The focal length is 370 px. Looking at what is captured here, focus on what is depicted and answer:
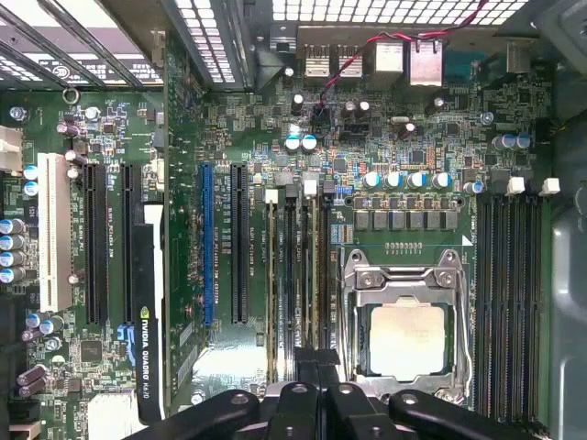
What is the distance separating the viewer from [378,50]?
0.18 m

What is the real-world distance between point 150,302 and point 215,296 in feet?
0.24

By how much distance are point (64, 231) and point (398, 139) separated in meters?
0.20

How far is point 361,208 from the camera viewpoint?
21.2cm

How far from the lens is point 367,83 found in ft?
0.66

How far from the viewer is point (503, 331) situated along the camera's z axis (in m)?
0.21

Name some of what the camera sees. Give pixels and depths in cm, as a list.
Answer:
- slot bank (298, 275): 21.0 cm
- socket (409, 339): 20.7 cm

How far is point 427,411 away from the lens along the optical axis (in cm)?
10.2

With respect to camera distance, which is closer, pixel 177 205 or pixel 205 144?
pixel 177 205

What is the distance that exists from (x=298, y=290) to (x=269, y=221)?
0.145ft

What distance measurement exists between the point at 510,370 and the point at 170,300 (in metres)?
0.20

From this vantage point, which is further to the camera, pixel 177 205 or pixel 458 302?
pixel 458 302

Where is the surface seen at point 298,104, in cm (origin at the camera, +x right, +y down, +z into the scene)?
(0.4, -6.6, 20.0)

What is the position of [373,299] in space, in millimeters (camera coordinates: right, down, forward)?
(46, 42, 207)

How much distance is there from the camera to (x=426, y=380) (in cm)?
20.8

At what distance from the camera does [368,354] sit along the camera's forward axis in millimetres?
208

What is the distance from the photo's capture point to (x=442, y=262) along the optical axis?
213mm
